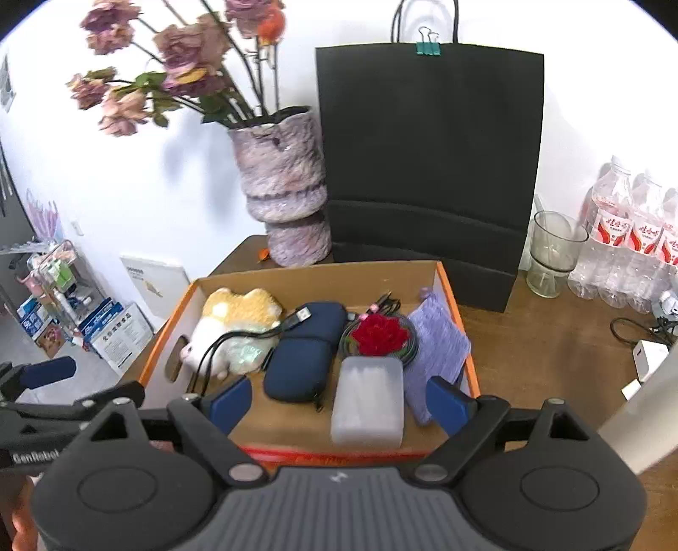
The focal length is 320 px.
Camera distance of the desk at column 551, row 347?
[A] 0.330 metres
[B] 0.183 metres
[A] 0.330 metres
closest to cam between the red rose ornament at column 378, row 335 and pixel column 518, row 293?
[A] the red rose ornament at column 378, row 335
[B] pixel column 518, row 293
[A] the red rose ornament at column 378, row 335
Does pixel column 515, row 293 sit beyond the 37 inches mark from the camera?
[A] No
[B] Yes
[A] No
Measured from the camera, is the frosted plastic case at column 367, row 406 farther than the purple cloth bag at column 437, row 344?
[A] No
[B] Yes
[A] No
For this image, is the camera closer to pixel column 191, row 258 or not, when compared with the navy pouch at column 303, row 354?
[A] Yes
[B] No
[B] No
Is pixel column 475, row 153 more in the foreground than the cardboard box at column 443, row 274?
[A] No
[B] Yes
[B] Yes
